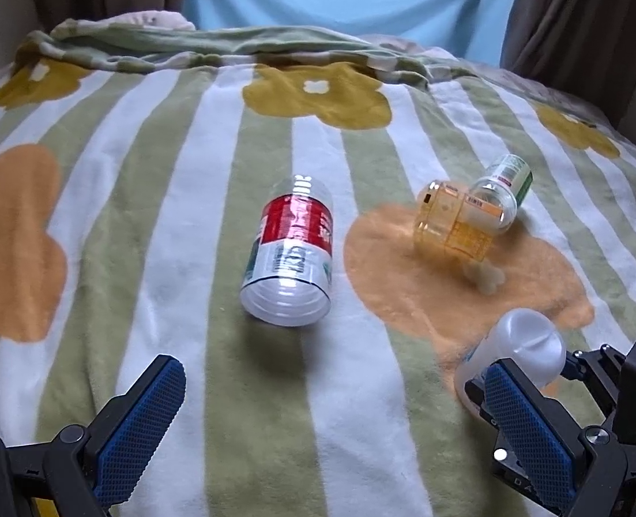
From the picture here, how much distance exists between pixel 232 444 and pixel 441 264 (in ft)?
0.822

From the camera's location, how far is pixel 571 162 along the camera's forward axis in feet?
1.650

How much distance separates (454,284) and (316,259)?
0.495 feet

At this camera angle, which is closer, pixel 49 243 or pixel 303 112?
pixel 49 243

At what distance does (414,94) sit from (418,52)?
1.028ft

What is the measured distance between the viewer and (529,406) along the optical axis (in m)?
0.079

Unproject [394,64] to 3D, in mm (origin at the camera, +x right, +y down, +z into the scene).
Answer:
(145, -377, 608)

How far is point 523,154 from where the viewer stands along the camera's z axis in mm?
495

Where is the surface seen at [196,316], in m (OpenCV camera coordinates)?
(-0.095, 0.045, 0.266)

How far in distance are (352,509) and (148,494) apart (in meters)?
0.128

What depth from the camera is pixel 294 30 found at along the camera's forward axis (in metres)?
0.636

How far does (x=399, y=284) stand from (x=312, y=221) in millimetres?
102

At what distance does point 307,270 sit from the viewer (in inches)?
9.54

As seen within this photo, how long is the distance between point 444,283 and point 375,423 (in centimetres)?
15.7

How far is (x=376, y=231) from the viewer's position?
0.356 metres

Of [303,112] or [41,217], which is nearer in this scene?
[41,217]

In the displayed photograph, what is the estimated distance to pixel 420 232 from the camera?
0.348 m

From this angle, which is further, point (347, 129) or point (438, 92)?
point (438, 92)

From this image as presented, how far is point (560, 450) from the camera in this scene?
6.0cm

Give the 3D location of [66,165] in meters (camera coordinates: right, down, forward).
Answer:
(-0.304, -0.110, 0.339)

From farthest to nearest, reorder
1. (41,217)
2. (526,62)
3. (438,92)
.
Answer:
(526,62) → (438,92) → (41,217)

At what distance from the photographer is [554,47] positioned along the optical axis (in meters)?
0.839

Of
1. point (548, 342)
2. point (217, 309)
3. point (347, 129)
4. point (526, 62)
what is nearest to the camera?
point (548, 342)
